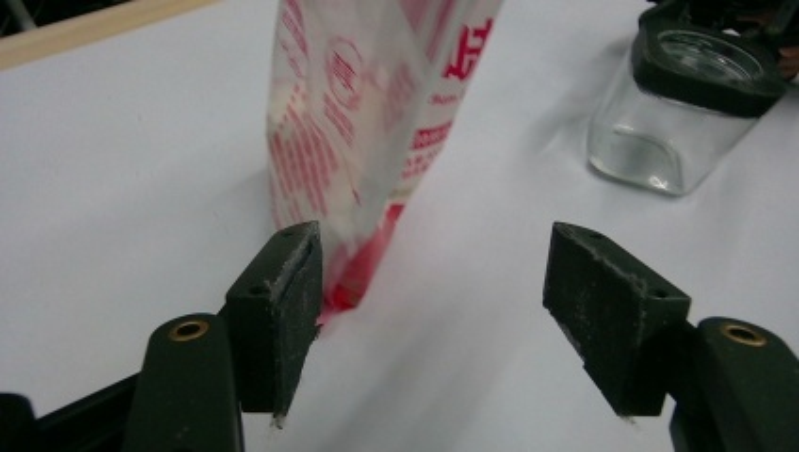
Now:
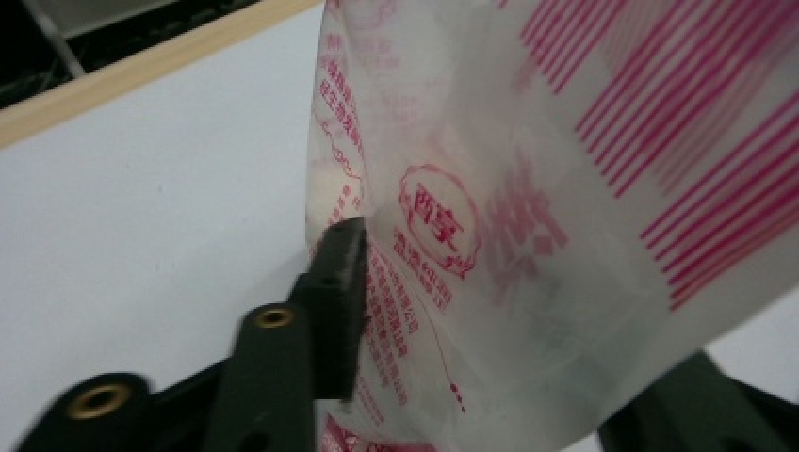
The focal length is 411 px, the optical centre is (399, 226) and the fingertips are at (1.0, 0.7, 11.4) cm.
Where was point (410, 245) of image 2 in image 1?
[332, 102]
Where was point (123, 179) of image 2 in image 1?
[106, 108]
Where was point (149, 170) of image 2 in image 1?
[130, 102]
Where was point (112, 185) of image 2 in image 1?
[95, 112]
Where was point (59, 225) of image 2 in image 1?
[47, 140]
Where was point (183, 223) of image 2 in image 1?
[160, 144]
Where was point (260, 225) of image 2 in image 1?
[228, 149]
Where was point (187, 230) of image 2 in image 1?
[164, 150]
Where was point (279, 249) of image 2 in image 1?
[244, 168]
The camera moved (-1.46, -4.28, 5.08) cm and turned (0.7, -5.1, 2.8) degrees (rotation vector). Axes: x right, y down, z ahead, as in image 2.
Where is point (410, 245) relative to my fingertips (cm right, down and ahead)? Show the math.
Same point in image 1: (332, 102)
Lens distortion: small
Corrected for the turn = (332, 102) rotated by (-0.7, 5.1, -2.8) degrees = (364, 111)
Parallax in y = 111 - 245 = -134 px
Pixels from centre = 111 - 226 = -115 px
Depth = (focal length * move down - pixels from centre * move ahead) / parallax = (411 * (-4.28) - (-115) * 5.08) / (-134) = (-1759.08 - (-584.2)) / (-134) = -1174.88 / (-134) = 8.8 cm
Right of the camera = (x - centre x) * depth / focal length = (410 - 399) * 8.8 / 411 = 0.2 cm
Down from the camera = (y - centre y) * depth / focal length = (245 - 226) * 8.8 / 411 = 0.4 cm
From the fingertips = (right, down, depth) - fingertips = (0.2, 0.4, 8.8) - (1.0, 0.7, 11.4) = (-0.8, -0.3, -2.6) cm
Between the fingers? maybe
